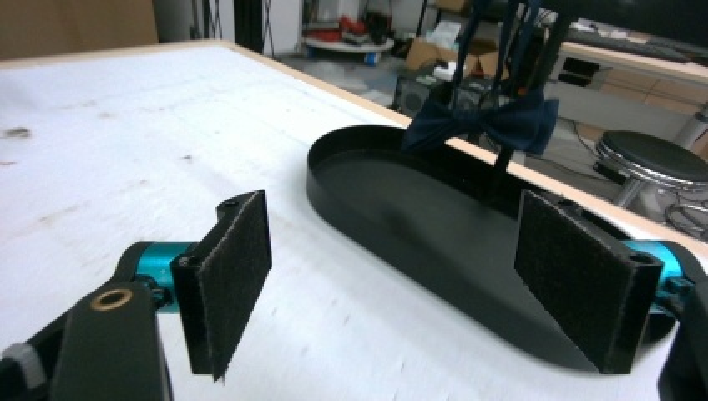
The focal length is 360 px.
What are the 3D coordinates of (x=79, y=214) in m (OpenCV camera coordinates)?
(-0.199, 0.011, 0.262)

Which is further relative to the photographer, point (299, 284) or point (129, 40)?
point (129, 40)

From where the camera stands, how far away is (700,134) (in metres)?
1.470

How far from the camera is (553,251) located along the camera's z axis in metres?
0.089

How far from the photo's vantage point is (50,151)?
31.8 cm

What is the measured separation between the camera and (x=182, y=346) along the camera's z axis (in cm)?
19.4

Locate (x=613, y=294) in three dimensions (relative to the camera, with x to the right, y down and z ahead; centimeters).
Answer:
(5.0, 1.8, 6.9)

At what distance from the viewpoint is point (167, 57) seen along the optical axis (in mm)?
554

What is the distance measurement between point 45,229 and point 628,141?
4.788 feet

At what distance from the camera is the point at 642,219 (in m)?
0.374

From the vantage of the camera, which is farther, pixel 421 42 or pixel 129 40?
pixel 421 42

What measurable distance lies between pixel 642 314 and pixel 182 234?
26.2 centimetres

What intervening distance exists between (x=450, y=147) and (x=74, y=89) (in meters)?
0.436

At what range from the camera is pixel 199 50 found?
599 mm

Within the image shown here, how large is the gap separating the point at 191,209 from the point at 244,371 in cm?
14.3

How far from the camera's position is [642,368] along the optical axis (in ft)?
0.735

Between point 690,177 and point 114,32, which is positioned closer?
point 690,177

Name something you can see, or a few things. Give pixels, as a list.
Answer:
- dark navy fabric bow tie (483, 122)
